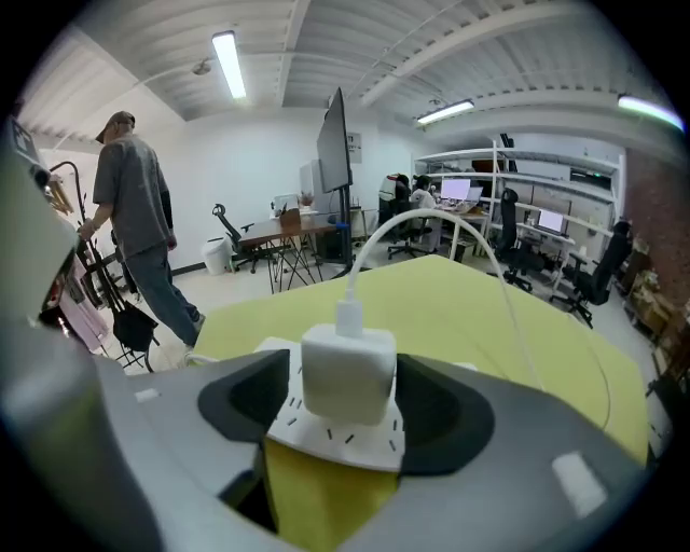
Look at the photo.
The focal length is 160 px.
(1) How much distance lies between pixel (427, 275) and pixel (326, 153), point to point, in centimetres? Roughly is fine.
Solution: 167
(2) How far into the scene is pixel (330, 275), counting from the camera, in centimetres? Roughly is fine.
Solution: 199
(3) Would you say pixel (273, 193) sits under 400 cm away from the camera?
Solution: Yes
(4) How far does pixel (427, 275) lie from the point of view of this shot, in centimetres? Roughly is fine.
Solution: 34
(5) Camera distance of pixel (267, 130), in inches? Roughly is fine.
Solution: 80
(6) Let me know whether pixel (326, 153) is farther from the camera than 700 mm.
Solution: Yes
